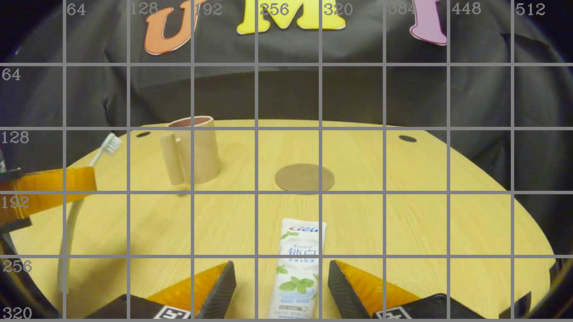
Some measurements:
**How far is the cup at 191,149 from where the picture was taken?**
~0.280 metres

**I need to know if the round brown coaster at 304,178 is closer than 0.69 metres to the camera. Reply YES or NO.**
YES

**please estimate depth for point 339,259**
~0.174 metres

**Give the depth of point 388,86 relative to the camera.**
~0.550 metres

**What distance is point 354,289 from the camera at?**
~0.092 metres

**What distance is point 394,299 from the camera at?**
~0.075 metres

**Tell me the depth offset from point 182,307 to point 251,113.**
~0.609 metres

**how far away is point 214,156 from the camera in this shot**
~0.322 metres

